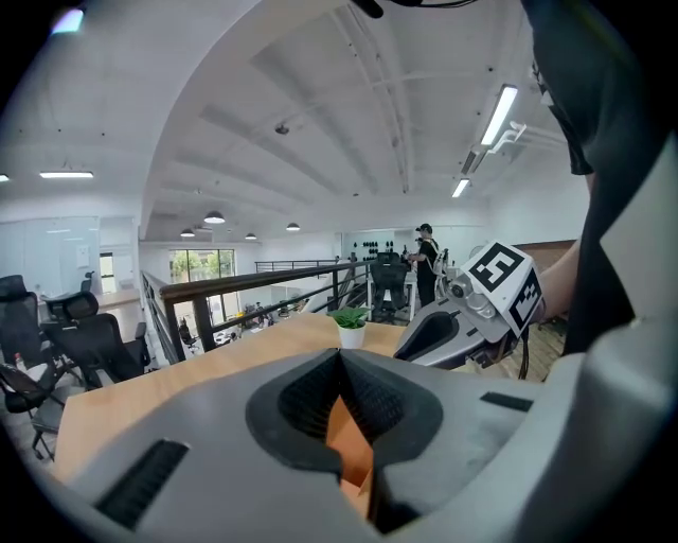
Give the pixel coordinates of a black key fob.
I don't see any black key fob in this image.

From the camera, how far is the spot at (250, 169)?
about 3.58m

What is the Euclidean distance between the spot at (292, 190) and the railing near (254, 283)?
about 5.32m

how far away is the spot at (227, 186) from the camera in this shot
about 4.03m

